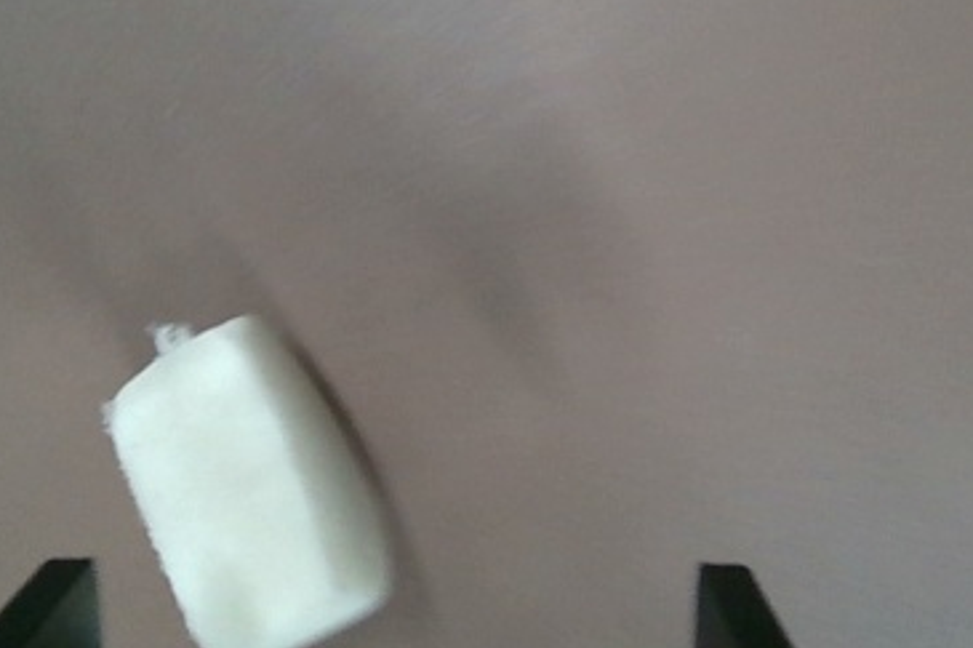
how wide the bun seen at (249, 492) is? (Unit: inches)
roughly 1.9 in
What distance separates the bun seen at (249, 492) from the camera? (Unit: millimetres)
roughly 203 mm
